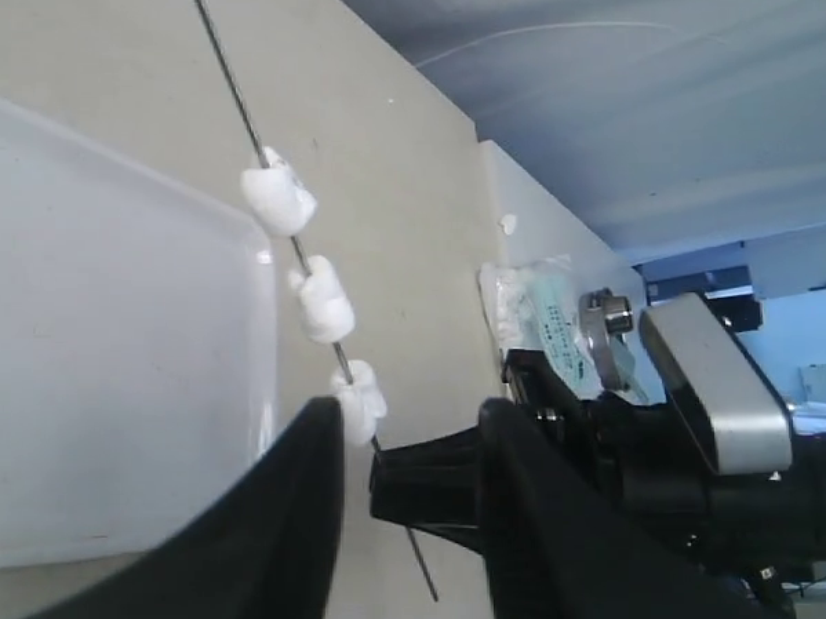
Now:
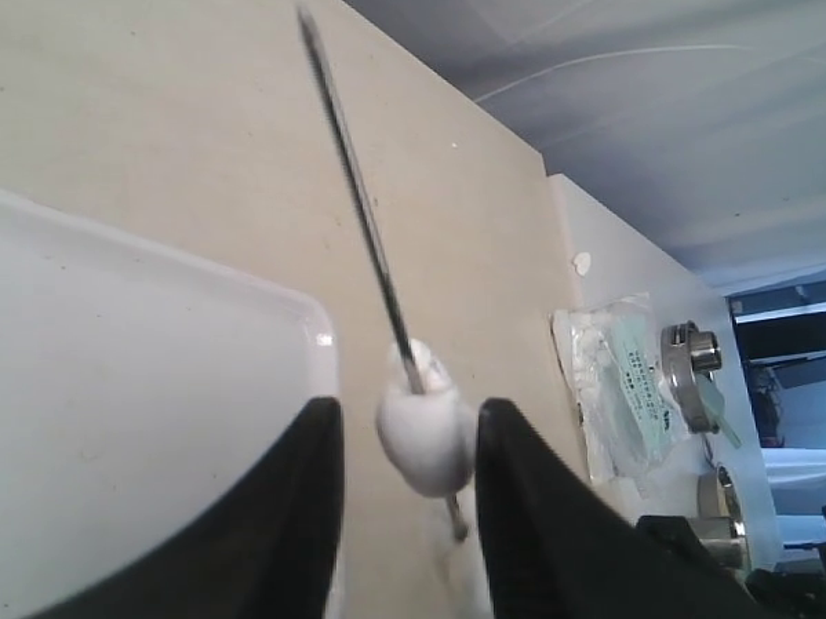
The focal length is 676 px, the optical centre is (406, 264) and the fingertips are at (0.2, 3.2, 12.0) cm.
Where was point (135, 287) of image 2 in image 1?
[84, 186]
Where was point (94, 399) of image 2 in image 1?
[45, 283]
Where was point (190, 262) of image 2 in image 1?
[138, 169]
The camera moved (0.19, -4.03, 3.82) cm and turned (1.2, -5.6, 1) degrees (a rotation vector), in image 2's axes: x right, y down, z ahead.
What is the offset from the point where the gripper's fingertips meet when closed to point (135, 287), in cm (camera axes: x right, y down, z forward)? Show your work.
Match in image 1: (84, 186)
Lens distortion: small
With the camera's turn undone = (84, 186) rotated by (-1.2, 5.6, -1) degrees = (161, 208)
Shift in y = 208 − 287 = -79 px
Pixels from centre = 208 − 264 = -56 px
Depth = (focal length × move down − pixels from centre × move ahead) / shift = (676 × (-4.03) − (-56) × 3.82) / (-79) = (-2724.28 − (-213.92)) / (-79) = -2510.36 / (-79) = 31.8 cm
Right of the camera ≈ -12.6 cm
Down from the camera ≈ 1.0 cm
From the fingertips = (right, down, depth) − fingertips = (-12.6, 1.0, 31.8) − (0.2, 3.2, 12.0) = (-12.8, -2.2, 19.8) cm
Between the fingers? no
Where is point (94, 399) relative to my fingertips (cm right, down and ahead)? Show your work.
Match in image 1: (45, 283)
Lens distortion: small
With the camera's turn undone = (45, 283) rotated by (-1.2, 5.6, -1) degrees = (126, 301)
Shift in y = 301 − 399 = -98 px
Pixels from centre = 301 − 264 = 37 px
Depth = (focal length × move down − pixels from centre × move ahead) / shift = (676 × (-4.03) − 37 × 3.82) / (-98) = (-2724.28 − 141.34) / (-98) = -2865.62 / (-98) = 29.2 cm
Right of the camera ≈ -13.3 cm
Down from the camera ≈ 5.7 cm
From the fingertips = (right, down, depth) − fingertips = (-13.3, 5.7, 29.2) − (0.2, 3.2, 12.0) = (-13.5, 2.5, 17.2) cm
Between the fingers? no
